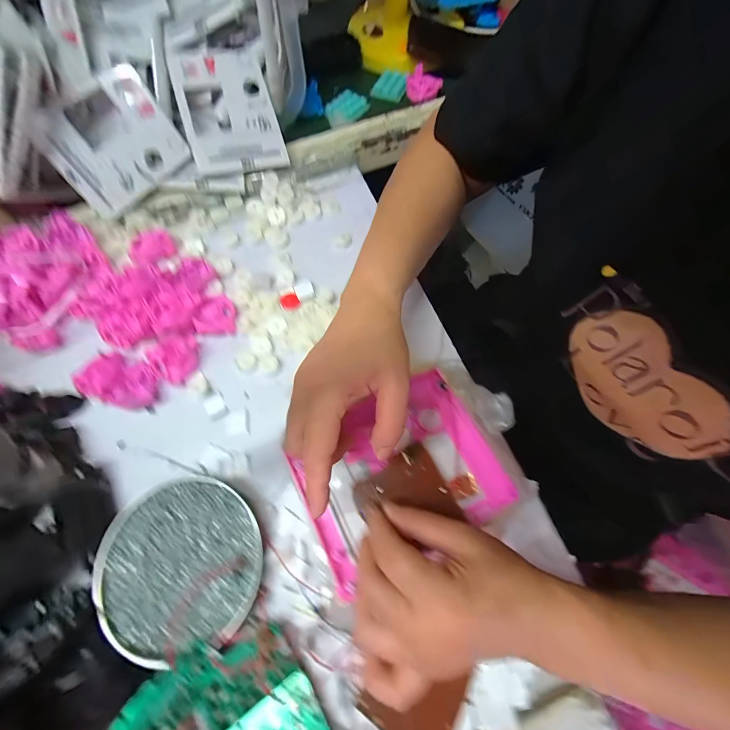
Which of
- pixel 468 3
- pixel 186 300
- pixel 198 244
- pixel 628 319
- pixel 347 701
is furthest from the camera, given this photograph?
pixel 468 3

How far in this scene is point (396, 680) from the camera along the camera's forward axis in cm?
19.5

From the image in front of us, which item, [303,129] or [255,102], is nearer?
[255,102]

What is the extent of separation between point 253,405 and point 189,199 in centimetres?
30.6

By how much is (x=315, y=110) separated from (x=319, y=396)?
49.3cm

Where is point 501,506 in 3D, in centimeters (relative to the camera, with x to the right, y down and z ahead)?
(11.5, 11.9, 27.1)

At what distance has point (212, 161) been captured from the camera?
0.42 m

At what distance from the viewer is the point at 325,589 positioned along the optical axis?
0.27 metres

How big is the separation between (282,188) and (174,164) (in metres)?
0.14

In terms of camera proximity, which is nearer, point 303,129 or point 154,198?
point 154,198

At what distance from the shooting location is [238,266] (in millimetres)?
405

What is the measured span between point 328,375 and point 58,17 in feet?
1.76

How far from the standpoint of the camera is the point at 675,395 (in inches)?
7.50

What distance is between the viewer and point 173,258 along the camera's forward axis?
0.40 metres

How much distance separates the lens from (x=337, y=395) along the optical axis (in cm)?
20.4

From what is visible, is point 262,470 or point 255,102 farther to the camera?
point 255,102

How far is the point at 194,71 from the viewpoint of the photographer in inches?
15.98

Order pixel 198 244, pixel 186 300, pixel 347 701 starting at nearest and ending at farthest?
pixel 347 701 → pixel 186 300 → pixel 198 244

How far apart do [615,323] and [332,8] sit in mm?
814

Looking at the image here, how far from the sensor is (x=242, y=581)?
27.6 centimetres

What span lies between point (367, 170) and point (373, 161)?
1.6 centimetres

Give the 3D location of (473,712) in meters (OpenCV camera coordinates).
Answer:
(0.084, 0.269, 0.249)

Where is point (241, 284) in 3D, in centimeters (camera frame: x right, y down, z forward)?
(-15.3, -9.9, 39.6)
